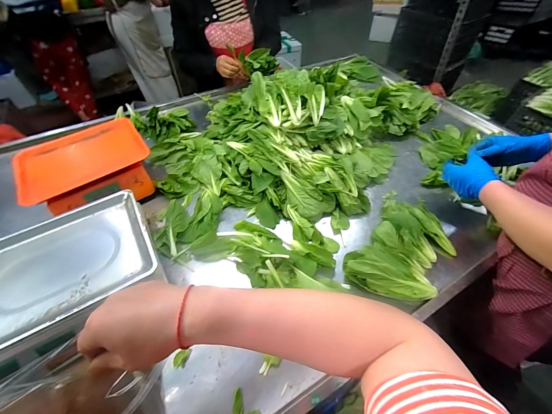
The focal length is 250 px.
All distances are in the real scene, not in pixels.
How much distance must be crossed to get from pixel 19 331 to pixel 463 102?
2.360 metres

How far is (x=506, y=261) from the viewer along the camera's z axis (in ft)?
1.799

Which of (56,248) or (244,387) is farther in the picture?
(56,248)

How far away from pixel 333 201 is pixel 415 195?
0.834 feet

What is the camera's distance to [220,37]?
39.90 inches

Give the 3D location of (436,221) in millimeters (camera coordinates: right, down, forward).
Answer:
(400, 36, 635)

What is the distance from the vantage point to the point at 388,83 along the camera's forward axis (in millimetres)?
1135

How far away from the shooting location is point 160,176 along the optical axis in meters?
0.867

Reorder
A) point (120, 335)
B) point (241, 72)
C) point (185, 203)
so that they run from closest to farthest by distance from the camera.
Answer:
point (120, 335) < point (185, 203) < point (241, 72)

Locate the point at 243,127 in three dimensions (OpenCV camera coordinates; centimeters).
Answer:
(-9.9, -23.9, 76.8)

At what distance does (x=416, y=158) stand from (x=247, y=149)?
0.545 meters

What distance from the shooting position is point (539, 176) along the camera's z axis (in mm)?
489

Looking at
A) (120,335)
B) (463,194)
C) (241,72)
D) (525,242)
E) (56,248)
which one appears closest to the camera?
(120,335)

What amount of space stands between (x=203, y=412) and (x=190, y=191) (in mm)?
527

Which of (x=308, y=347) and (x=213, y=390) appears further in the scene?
(x=213, y=390)

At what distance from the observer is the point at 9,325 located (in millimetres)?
422

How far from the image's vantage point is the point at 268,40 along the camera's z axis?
1.119 m

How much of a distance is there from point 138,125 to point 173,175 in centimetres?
32.5

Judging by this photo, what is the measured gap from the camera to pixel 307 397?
16.86 inches

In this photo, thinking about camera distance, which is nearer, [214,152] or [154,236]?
[154,236]

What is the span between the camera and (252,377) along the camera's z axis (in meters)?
0.457

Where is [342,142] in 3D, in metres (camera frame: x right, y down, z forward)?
(0.211, -0.206, 0.807)

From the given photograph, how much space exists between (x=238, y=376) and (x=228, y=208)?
0.398 m
